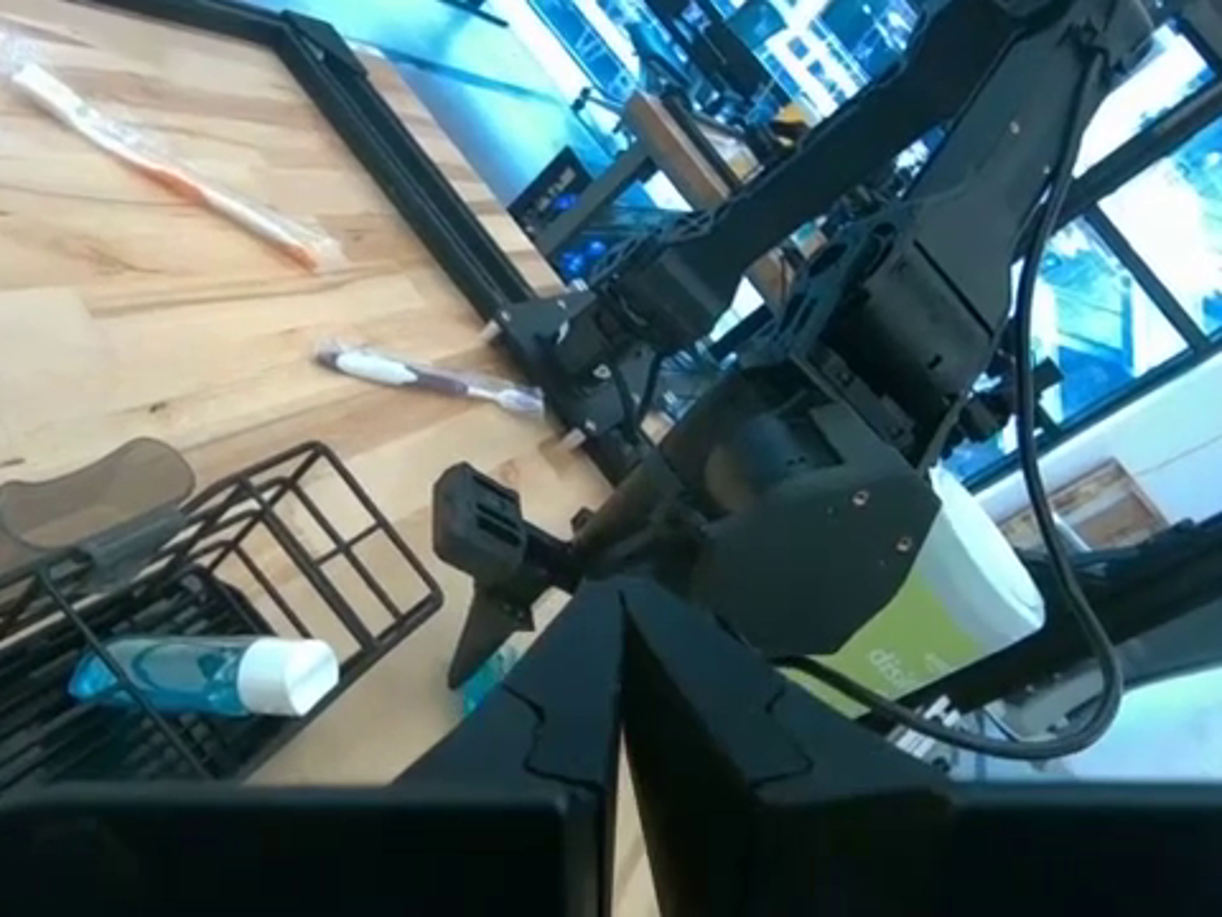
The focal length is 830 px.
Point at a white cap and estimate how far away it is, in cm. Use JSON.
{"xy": [286, 666], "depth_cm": 24.1}
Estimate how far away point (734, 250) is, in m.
0.566
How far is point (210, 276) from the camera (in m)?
0.463
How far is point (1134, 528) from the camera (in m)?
4.124
